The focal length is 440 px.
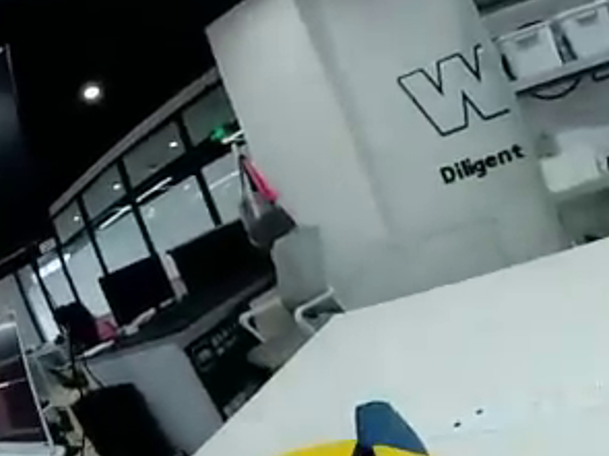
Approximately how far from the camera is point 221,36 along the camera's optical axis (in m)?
2.790

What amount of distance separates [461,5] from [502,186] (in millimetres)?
1168

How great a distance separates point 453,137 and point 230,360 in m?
1.854

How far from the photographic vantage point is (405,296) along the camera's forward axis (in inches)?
44.83

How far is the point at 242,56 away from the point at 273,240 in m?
1.246

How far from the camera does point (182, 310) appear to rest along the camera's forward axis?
9.212 feet

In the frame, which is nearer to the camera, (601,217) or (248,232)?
(601,217)

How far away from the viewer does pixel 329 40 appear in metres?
2.716

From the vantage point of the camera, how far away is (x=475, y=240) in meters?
1.111

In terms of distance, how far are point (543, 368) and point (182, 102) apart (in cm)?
388.3

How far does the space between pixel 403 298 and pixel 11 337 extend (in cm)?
92.8

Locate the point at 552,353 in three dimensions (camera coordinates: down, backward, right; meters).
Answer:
(0.181, -0.536, 0.353)

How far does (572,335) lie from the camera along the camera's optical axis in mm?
552

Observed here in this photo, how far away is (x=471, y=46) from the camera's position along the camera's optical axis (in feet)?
7.699

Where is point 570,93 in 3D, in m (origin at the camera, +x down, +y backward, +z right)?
(-0.816, -2.133, 1.536)

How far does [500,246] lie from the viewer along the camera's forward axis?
3.559ft

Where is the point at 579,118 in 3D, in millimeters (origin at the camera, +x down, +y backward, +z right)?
(-668, -2138, 1587)

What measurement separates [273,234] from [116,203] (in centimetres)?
267.2

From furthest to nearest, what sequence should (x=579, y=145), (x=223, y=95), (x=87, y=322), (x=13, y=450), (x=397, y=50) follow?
(x=223, y=95), (x=87, y=322), (x=397, y=50), (x=579, y=145), (x=13, y=450)

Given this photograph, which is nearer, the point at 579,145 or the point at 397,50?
the point at 579,145

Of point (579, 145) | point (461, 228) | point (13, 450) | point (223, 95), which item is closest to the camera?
point (13, 450)

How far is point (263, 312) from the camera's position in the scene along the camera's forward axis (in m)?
2.430

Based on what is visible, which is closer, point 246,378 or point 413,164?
point 246,378
